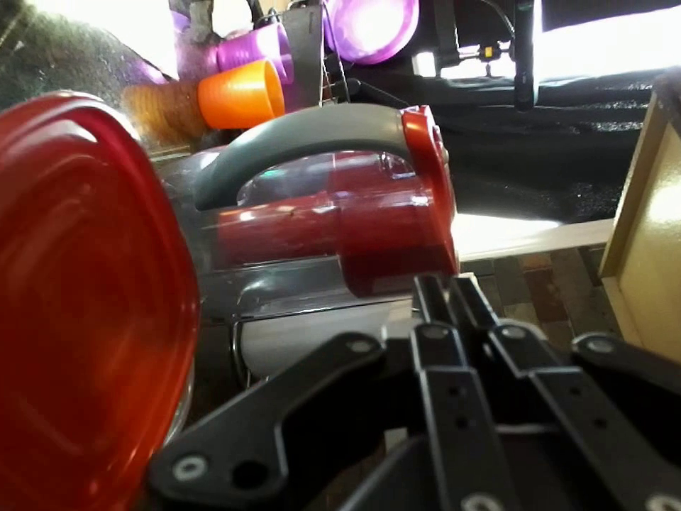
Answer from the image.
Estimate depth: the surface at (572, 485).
About 8.3 cm
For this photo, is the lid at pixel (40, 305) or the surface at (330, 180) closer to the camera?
The lid at pixel (40, 305)
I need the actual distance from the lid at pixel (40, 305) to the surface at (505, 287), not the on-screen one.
About 80.8 cm
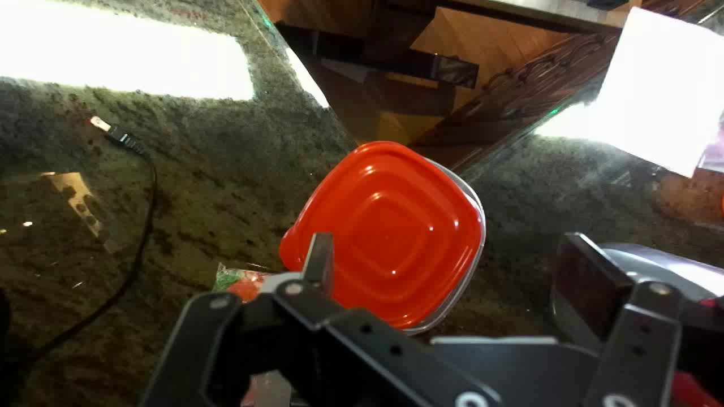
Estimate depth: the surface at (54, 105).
About 42.8 cm
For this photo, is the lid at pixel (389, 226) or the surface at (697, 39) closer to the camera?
The lid at pixel (389, 226)
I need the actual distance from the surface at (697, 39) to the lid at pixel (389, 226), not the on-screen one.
About 41.7 cm
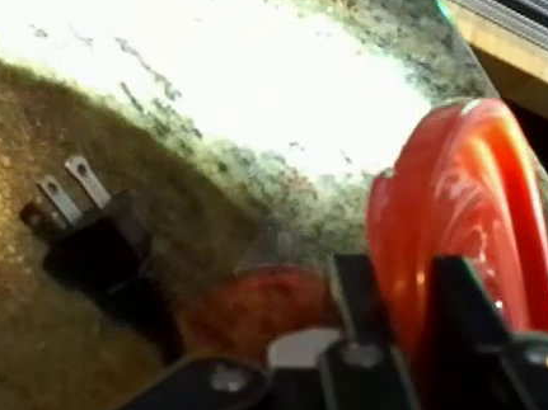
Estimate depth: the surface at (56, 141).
About 28.2 cm
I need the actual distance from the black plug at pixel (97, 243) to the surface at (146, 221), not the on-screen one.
About 3.0 cm
